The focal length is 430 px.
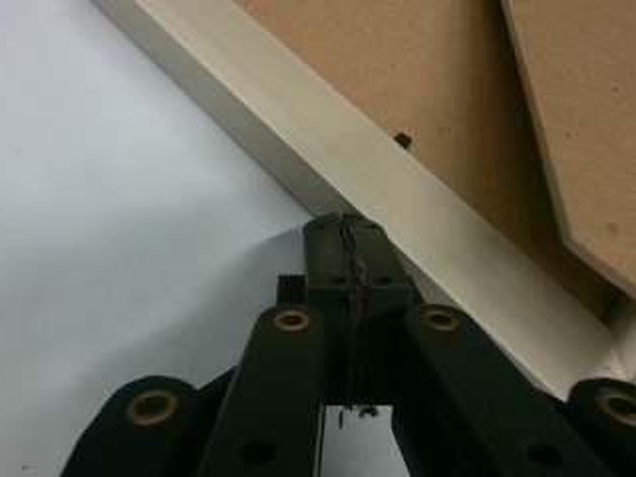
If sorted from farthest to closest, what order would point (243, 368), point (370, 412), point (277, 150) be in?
point (277, 150)
point (370, 412)
point (243, 368)

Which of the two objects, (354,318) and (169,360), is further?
(169,360)

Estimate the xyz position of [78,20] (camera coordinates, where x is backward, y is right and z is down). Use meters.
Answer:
(-0.135, -0.077, -0.070)

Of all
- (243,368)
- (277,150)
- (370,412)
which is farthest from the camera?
(277,150)

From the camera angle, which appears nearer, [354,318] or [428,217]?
[354,318]

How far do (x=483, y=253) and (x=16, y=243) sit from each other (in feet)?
0.39

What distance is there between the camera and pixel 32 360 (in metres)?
0.09

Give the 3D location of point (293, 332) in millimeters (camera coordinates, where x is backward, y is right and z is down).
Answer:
(-69, -4, 15)

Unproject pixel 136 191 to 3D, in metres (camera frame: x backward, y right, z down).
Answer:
(-0.114, -0.049, -0.013)

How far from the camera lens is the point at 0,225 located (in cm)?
10.4

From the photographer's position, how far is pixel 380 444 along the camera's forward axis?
85 millimetres

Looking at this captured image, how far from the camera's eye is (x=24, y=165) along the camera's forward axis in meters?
0.11

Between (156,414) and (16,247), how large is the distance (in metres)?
0.07

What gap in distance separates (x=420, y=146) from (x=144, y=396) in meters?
0.11

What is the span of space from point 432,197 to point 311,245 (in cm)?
4.8

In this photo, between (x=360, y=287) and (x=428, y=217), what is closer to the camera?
(x=360, y=287)

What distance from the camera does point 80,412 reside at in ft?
0.30

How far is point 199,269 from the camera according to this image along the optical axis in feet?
0.35

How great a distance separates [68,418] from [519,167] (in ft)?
0.49

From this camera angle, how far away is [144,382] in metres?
0.06

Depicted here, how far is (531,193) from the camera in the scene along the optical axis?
0.15m

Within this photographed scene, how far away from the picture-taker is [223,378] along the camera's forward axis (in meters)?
0.07

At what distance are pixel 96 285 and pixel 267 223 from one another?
0.04m
